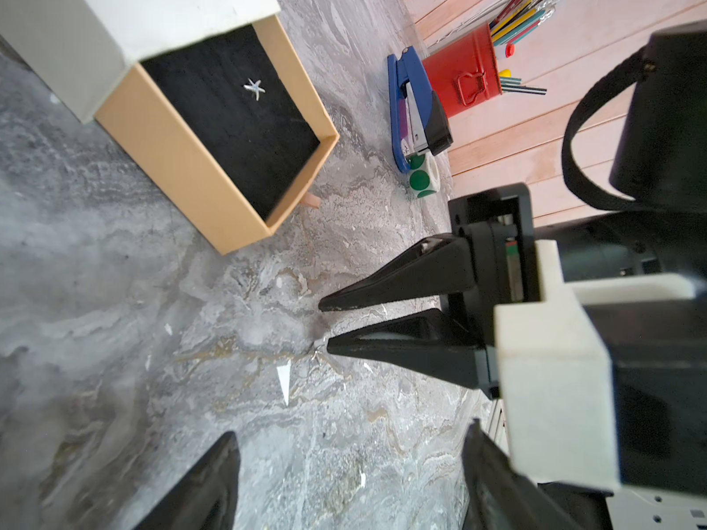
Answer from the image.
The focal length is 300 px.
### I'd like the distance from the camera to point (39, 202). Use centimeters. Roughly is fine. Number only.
8

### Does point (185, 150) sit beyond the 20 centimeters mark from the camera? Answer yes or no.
no

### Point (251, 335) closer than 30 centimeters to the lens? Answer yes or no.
yes

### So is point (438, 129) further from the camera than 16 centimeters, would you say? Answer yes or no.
yes

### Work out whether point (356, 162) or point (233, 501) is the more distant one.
point (356, 162)

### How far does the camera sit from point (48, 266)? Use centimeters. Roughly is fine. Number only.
8

